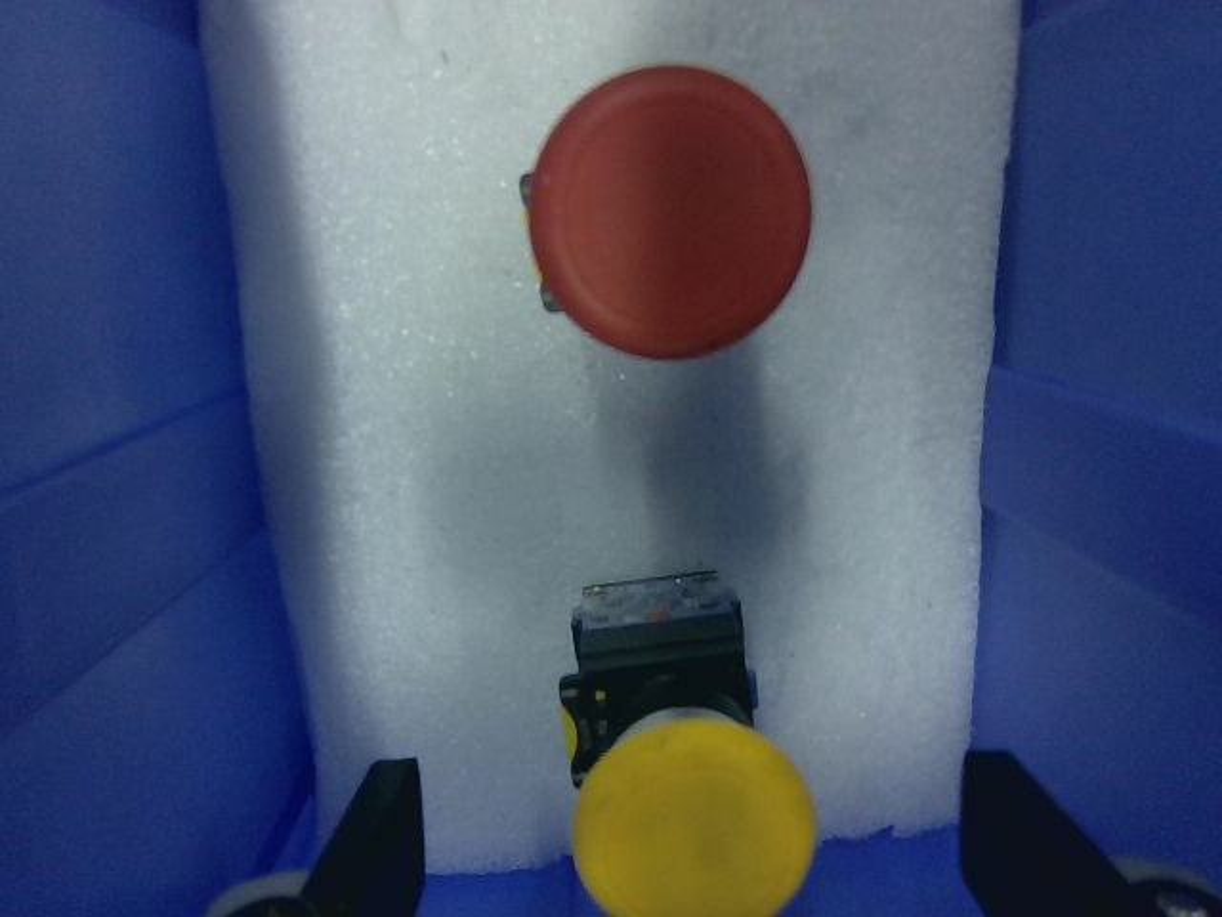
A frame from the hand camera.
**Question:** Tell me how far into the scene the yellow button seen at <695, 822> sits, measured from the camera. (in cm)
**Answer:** Close to 13.7 cm.

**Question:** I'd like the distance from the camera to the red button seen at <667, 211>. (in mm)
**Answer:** The depth is 115 mm.

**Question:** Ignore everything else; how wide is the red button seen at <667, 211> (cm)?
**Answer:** Probably around 3.7 cm.

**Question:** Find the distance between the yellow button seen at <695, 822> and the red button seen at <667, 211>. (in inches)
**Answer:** I get 3.6 in.

